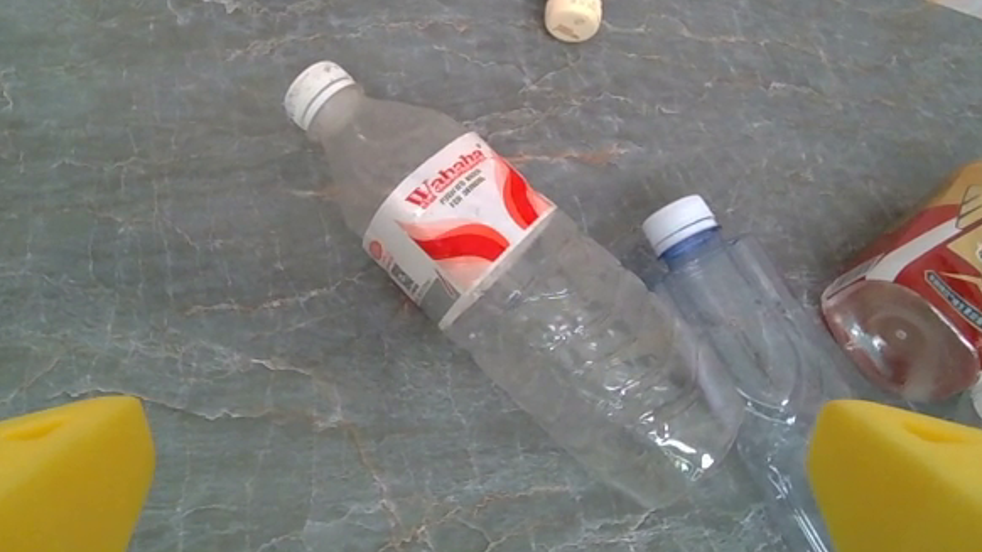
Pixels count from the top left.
Where would you grab the blue-capped bottle @ (731, 309), its left or right side, to pull it out toward the nearest side edge of the image? Format: JSON
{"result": "right"}

From the camera's perspective, should a hand pushing the blue-capped bottle @ (731, 309) sideways toward the gripper start on its left or right side? Format: JSON
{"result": "right"}

